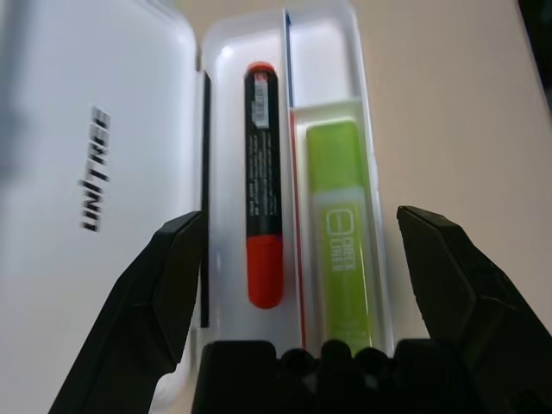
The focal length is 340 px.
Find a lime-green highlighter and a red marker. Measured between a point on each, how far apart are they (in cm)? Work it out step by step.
Lime-green highlighter: pixel (338, 185), depth ≈ 15.7 cm
Red marker: pixel (263, 193), depth ≈ 16.0 cm
Difference in the image plane ≈ 3.5 cm
Depth difference = 16.0 - 15.7 = 0.3 cm
Total distance = √(difference in the image plane² + depth difference²) = √(3.5² + 0.3²) = 3.5 cm
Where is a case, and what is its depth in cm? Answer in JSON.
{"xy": [122, 131], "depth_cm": 15.2}
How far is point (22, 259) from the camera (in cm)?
11.4
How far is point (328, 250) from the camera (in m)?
0.151
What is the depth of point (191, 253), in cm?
10.8
